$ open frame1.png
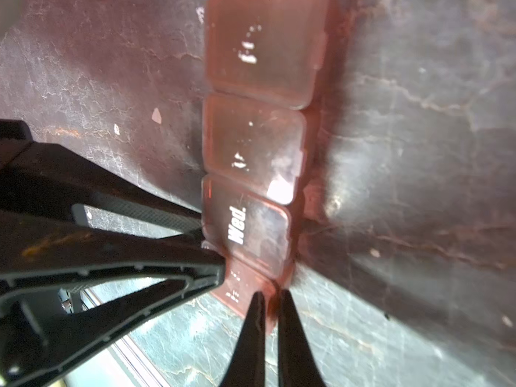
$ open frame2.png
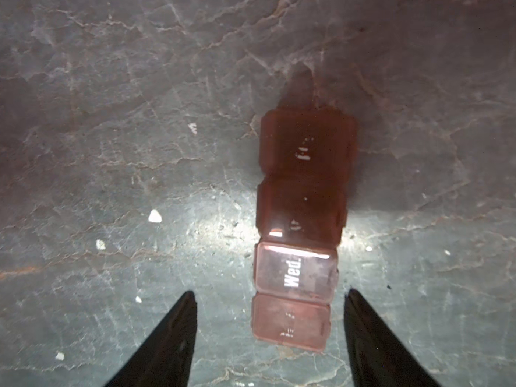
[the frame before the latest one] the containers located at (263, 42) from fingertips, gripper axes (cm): left by 0 / up by 9 / forward by 2
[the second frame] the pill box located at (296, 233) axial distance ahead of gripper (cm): 3
